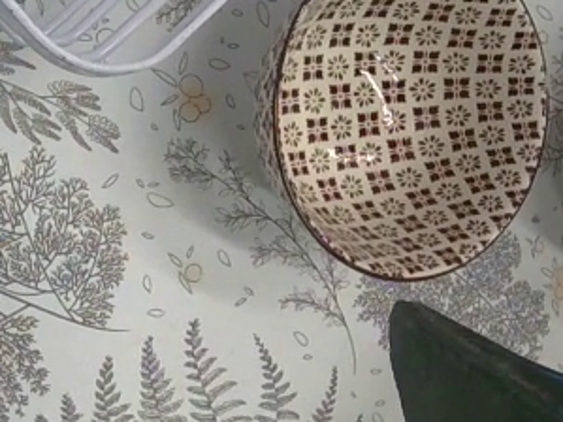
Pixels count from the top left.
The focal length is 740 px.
What's the camera depth reading for the surface at column 177, row 136? Round it. Tell me briefly.
Depth: 11 inches.
From this vantage point, how far off is the surface at column 14, row 70? Round it. Answer in a sentence.
That's 10 inches.
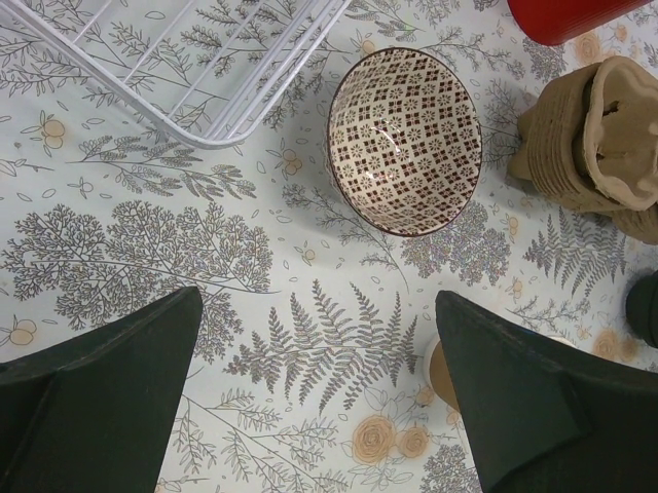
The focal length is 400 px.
What's the camera depth reading for the surface at column 163, row 169? Round it. Tell me briefly.
Depth: 10 inches.
From this vantage point, how far off is the surface at column 391, row 225? Round it. Answer in a sentence.
That's 10 inches.
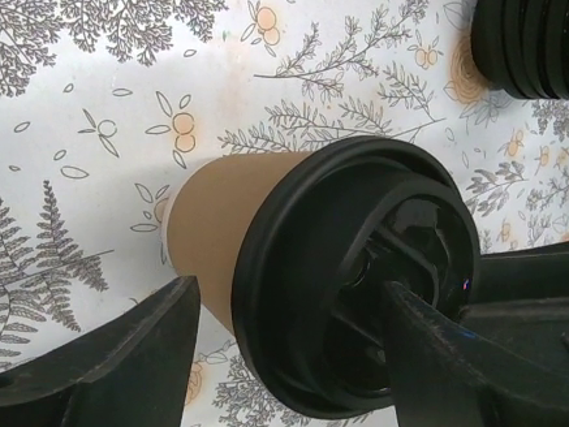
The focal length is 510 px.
What's the camera depth reading for the surface at column 494, row 145? Round it. Tell me briefly.
Depth: 14 inches.
From this vantage point, how far off is the surface at column 285, row 60? Round it. Answer in a sentence.
That's 9 inches.
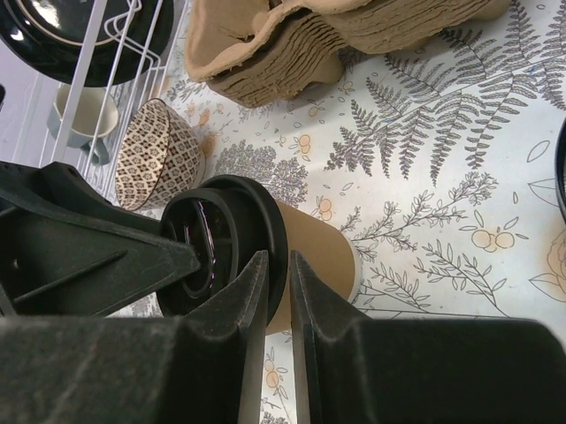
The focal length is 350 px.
What's the camera depth reading for the surface at column 74, row 291? Round it. Tell me briefly.
Depth: 6 inches.
From this vantage point, how far off is the surface at column 95, row 221? Round it. Answer in a sentence.
That's 6 inches.
